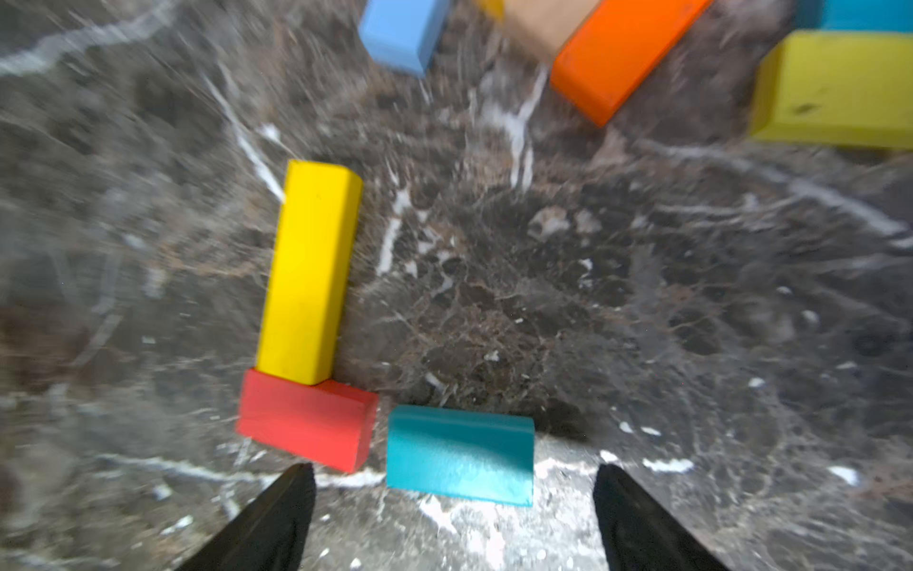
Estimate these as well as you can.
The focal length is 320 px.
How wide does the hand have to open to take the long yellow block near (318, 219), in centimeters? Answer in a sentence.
The long yellow block near (318, 219) is approximately 3.3 cm in width.
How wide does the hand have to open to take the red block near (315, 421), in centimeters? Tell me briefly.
The red block near (315, 421) is approximately 3.1 cm in width.
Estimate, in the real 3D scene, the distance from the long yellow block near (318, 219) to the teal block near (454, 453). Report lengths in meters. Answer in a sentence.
distance from the long yellow block near (318, 219) to the teal block near (454, 453) is roughly 0.108 m
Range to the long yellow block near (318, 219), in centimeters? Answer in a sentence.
From the lens, the long yellow block near (318, 219) is about 14.1 cm away.
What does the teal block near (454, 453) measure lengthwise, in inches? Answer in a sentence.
The true length of the teal block near (454, 453), not its pixel size, is 2.3 in.
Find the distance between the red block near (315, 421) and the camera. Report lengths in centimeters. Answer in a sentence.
In camera coordinates, the red block near (315, 421) has a depth of 14.0 cm.
